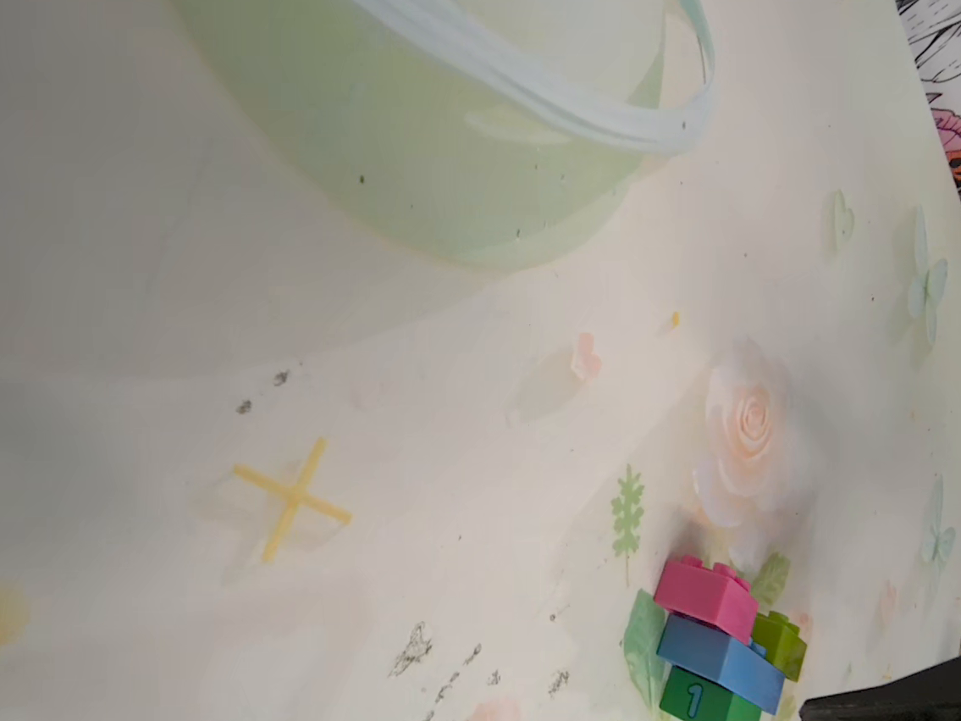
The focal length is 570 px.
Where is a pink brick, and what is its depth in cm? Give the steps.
Location: (705, 595)
Endpoints: (663, 572), (756, 613)
Span in the image = sqrt((756 - 663)**2 + (613 - 572)**2) = 102 px
Physical span ~ 4.3 cm
Distance from the camera = focal length * physical span / span in the image = 570 * 4.3 / 102 = 24.0 cm
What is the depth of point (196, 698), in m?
0.136
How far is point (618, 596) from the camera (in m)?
0.237
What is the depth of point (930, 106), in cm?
48.6
